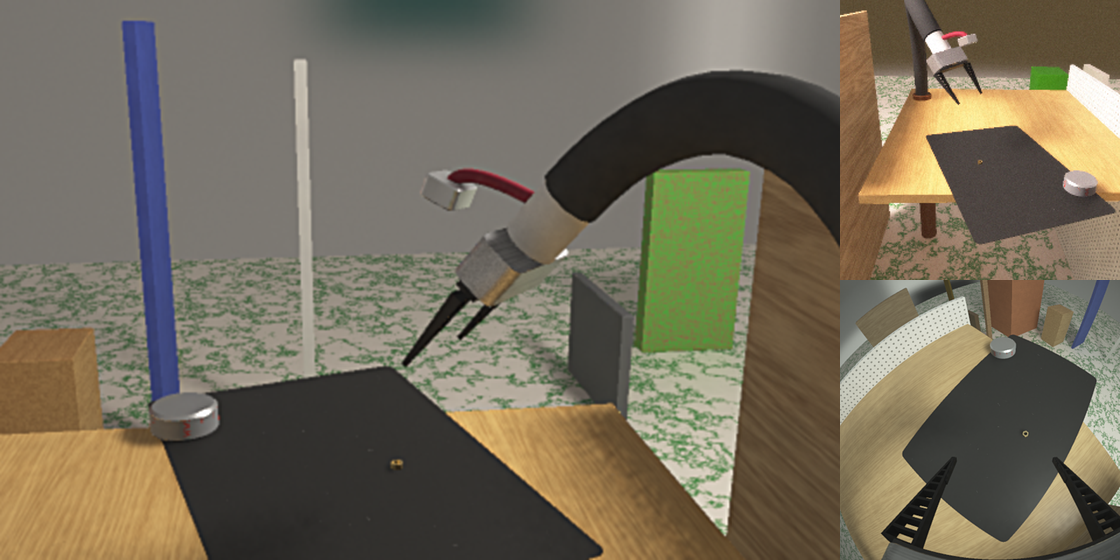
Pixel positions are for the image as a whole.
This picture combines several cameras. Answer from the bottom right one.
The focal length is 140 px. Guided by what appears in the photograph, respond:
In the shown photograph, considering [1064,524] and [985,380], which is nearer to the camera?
[1064,524]

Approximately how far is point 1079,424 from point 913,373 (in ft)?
1.87

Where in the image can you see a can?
(1002, 348)

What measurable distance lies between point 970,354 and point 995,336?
1557 millimetres

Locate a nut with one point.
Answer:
(1026, 432)

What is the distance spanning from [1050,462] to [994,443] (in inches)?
5.66

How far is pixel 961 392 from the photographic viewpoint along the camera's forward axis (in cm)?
40.0

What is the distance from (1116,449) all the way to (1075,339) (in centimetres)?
141.8

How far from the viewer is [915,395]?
0.43 metres

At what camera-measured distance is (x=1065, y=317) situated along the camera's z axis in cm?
107.4

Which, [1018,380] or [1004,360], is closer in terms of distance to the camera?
[1018,380]

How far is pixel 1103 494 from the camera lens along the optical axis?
9.11 inches

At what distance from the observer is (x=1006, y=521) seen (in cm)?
26.1

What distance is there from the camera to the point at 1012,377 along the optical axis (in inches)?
15.49

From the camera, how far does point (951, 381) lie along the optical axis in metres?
0.42

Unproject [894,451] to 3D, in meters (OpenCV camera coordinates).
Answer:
(-0.263, 0.093, 0.368)

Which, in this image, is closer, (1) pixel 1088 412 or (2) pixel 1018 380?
(2) pixel 1018 380

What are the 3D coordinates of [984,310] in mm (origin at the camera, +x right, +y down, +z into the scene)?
(15, -1202, 1232)

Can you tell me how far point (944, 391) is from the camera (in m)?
0.41
